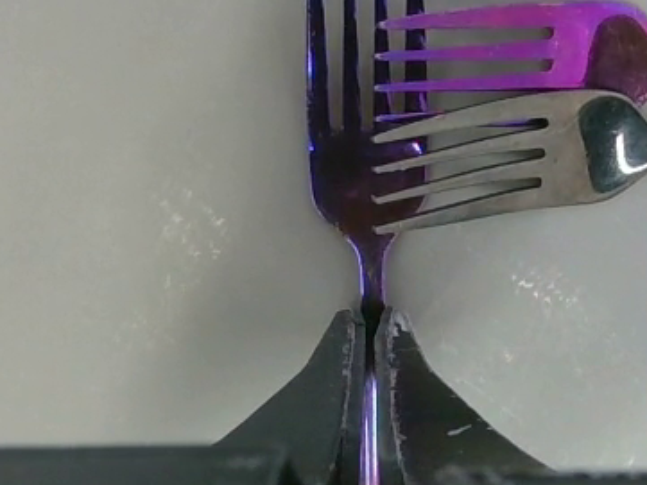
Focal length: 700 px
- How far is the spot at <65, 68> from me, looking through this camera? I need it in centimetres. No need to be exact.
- Maybe 14 cm.
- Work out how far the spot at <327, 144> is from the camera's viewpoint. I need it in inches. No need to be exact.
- It's 5 in away.
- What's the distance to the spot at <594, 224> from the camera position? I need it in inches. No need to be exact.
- That's 6 in.
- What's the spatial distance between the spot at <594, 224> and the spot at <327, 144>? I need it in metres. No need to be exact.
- Roughly 0.06 m.
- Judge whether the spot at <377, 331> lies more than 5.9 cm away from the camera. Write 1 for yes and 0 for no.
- 1
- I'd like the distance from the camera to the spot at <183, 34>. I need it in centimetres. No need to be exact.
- Its depth is about 13 cm.
